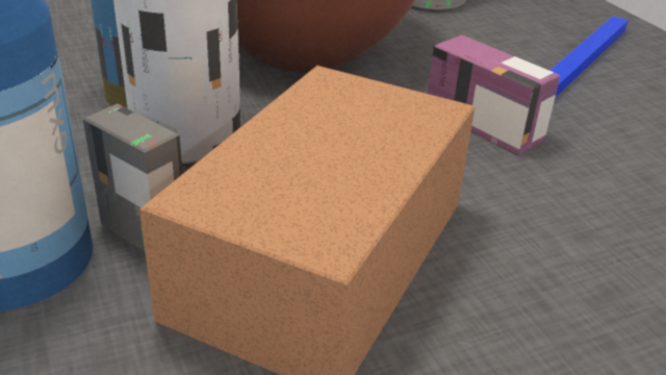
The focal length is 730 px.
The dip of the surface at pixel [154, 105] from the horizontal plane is 90 degrees.
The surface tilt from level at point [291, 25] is 71 degrees.
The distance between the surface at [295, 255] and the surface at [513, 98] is 18.2 cm.
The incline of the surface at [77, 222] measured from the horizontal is 90 degrees.
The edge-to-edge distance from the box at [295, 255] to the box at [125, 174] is 1.6 cm.
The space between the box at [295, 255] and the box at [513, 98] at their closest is 5.7 cm.
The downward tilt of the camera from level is 35 degrees.
